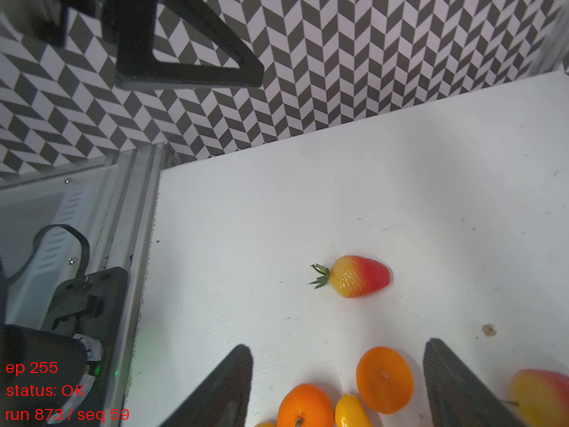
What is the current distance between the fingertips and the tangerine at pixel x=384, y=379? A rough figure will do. 13 cm
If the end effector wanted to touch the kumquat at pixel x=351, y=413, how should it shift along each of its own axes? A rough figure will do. 3 cm right, 12 cm down, 4 cm forward
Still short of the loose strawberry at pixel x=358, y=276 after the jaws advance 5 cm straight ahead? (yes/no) yes
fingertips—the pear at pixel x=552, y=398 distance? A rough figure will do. 20 cm
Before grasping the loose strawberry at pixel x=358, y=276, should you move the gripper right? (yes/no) yes
